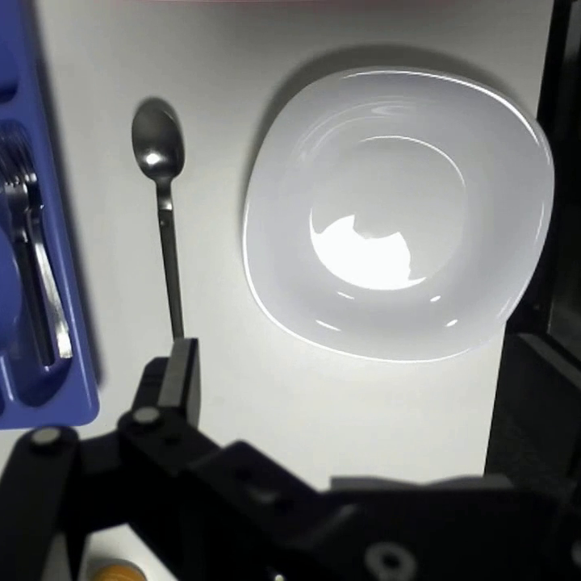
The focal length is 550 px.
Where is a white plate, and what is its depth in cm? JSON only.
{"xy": [400, 198], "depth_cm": 42.6}
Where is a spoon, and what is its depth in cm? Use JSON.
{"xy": [156, 138], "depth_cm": 41.2}
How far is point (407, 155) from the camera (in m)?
0.42
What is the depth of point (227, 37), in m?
0.41
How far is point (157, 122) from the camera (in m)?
0.41
